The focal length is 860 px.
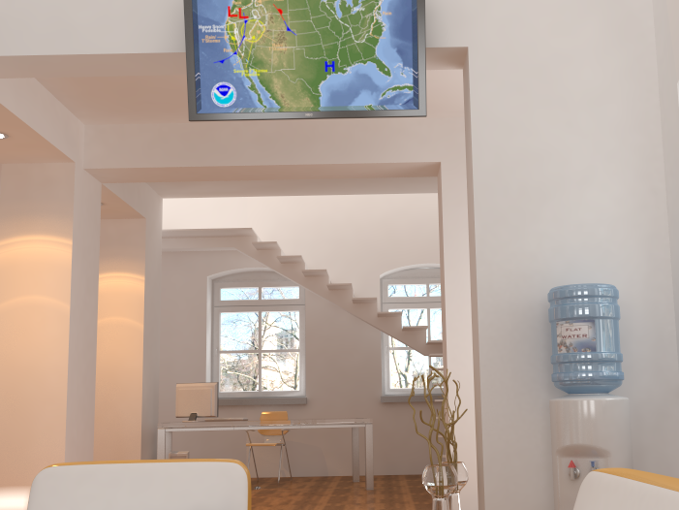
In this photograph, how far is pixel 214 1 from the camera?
5.02m

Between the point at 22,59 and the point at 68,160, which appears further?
the point at 68,160

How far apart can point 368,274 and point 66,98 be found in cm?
524

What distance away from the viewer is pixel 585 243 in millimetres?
4896

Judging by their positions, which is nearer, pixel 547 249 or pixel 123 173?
pixel 547 249

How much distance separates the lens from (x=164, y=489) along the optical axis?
12.0ft

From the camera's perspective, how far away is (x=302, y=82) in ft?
16.5

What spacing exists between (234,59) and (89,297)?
3.52m

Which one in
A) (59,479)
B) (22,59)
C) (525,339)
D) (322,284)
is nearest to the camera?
(59,479)

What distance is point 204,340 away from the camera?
1136cm

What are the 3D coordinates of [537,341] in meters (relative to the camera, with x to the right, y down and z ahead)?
(1.12, 0.49, 4.82)

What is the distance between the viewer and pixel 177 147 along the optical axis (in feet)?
25.2

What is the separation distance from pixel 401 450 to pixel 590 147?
6.80 metres

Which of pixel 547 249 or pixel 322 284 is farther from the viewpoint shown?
pixel 322 284

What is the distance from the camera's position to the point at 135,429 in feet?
30.5

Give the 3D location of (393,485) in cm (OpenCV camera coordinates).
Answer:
(61, 257, 952)

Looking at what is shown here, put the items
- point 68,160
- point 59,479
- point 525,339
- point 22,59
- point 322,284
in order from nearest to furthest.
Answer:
point 59,479 → point 525,339 → point 22,59 → point 68,160 → point 322,284

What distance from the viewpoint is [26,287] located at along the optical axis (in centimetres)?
733

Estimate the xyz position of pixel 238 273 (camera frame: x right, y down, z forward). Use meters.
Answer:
(-1.38, 0.26, 11.85)

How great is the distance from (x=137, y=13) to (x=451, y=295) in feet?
11.5

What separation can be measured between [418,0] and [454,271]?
2953 millimetres

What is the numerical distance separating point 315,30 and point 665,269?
244cm

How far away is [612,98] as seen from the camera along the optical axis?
5041mm
